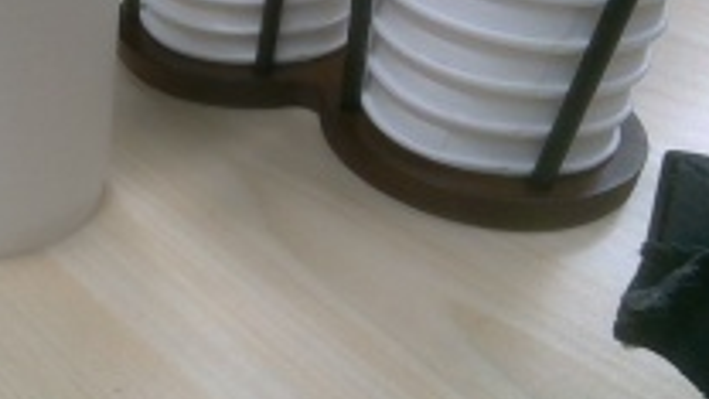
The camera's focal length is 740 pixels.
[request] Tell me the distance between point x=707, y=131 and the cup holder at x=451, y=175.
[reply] Best guess: 113 millimeters.
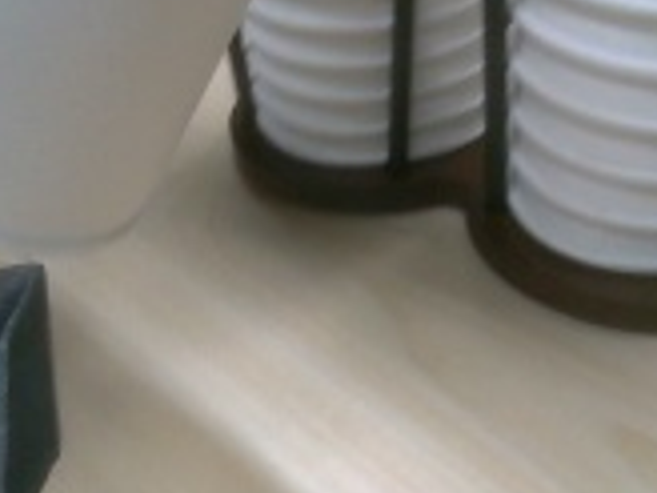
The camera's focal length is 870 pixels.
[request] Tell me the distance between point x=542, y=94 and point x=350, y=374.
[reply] Best guess: 85 millimeters.
